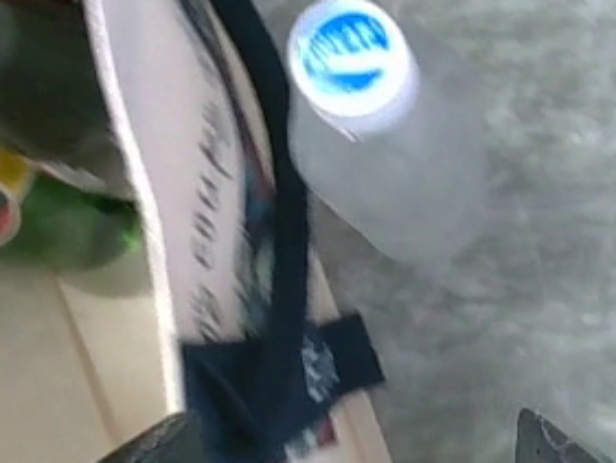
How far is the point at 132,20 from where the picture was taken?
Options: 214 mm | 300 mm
214 mm
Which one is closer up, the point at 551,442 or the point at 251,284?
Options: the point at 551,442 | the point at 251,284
the point at 551,442
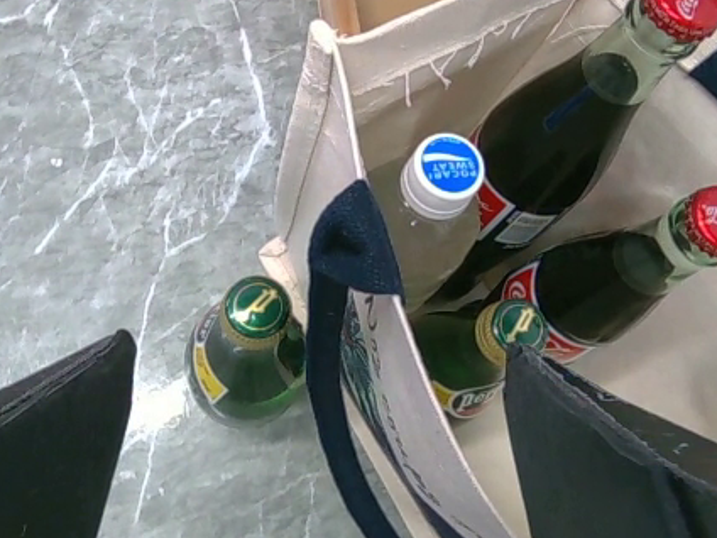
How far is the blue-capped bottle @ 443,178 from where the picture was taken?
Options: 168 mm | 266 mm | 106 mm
266 mm
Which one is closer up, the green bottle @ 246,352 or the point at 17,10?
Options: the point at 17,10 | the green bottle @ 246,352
the green bottle @ 246,352
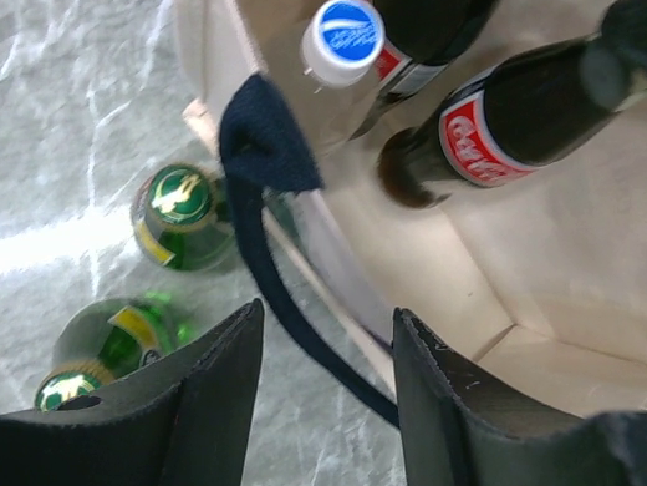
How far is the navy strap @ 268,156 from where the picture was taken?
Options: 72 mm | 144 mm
144 mm
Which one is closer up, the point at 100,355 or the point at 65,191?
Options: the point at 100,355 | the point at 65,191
the point at 100,355
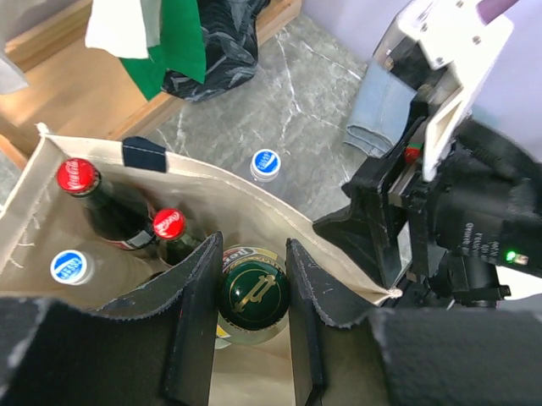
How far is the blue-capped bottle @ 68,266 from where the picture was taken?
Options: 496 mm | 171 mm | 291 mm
291 mm
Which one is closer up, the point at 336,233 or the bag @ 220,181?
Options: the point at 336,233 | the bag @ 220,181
the point at 336,233
